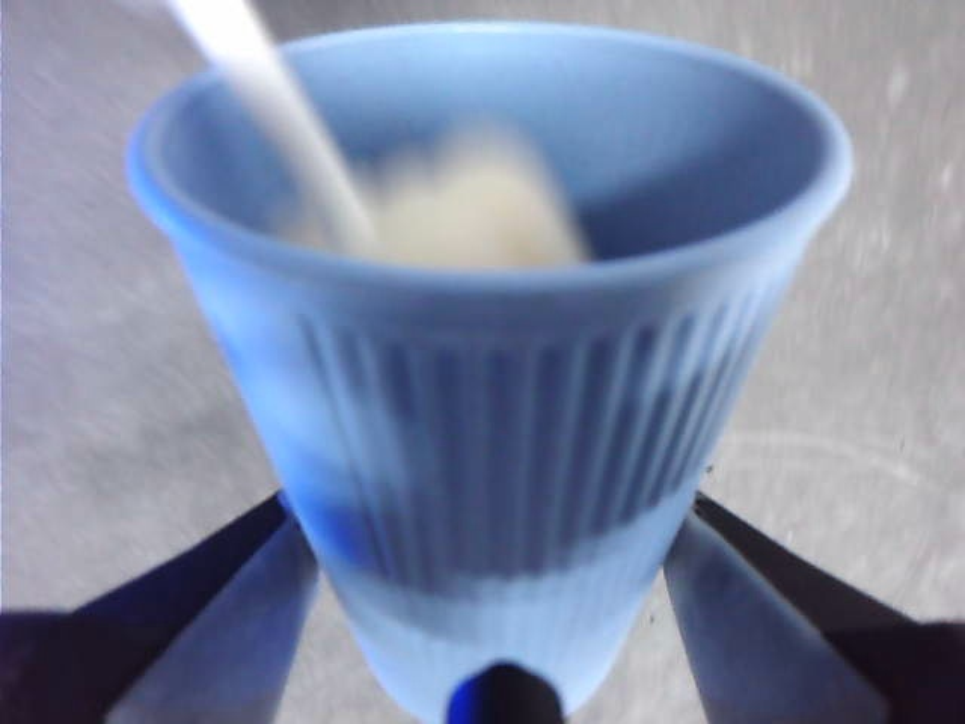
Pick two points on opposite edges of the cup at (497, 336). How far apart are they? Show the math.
Actual size ≈ 7.6 cm
Edge pixels: (268, 452), (851, 159)
Apparent size = √((851 - 268)² + (452 - 159)²) = 652 px
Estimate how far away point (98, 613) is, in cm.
7.8
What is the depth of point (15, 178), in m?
0.163
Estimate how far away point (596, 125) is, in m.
0.110
